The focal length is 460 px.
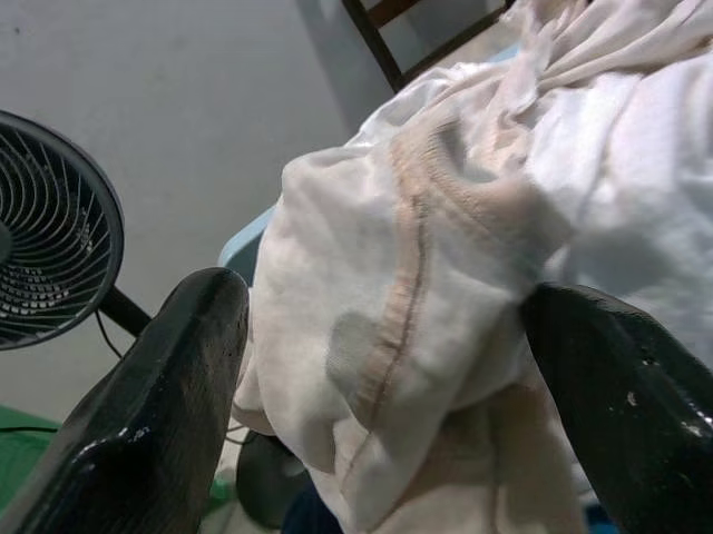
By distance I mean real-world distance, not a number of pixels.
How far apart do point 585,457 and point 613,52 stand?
16.2 centimetres

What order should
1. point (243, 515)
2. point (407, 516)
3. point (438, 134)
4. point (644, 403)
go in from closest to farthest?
1. point (644, 403)
2. point (438, 134)
3. point (407, 516)
4. point (243, 515)

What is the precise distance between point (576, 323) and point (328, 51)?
1.056m

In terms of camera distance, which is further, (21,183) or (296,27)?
(296,27)

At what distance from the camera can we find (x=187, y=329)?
7.2cm

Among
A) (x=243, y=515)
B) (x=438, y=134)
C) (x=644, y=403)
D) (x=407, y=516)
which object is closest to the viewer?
(x=644, y=403)

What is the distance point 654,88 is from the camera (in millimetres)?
137

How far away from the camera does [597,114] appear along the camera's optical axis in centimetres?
14.4

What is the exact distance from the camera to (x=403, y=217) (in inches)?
3.54

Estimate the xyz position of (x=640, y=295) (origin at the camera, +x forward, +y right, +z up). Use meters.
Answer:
(0.114, 0.073, -0.007)

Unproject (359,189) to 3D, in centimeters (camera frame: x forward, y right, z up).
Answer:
(10.4, 0.1, 1.9)

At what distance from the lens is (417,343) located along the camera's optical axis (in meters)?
0.091

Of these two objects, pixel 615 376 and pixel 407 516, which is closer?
pixel 615 376

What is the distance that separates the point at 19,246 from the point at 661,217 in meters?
0.603

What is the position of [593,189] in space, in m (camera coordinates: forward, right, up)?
(0.123, 0.066, 0.022)

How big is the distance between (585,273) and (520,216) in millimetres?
47

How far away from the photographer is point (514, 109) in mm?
169

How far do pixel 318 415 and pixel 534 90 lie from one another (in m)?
0.147

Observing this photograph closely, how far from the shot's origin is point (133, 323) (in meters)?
0.680

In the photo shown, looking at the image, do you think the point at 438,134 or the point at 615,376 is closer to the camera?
the point at 615,376

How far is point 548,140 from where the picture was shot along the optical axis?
14.7cm

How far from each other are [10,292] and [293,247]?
0.541 m

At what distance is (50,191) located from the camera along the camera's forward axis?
49.9 cm
